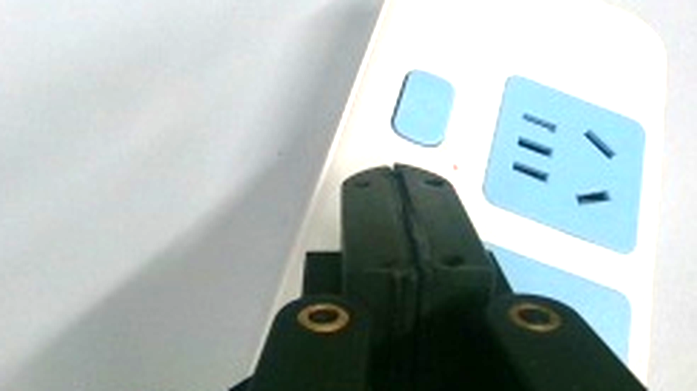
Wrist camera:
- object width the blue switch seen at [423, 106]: 1.1cm
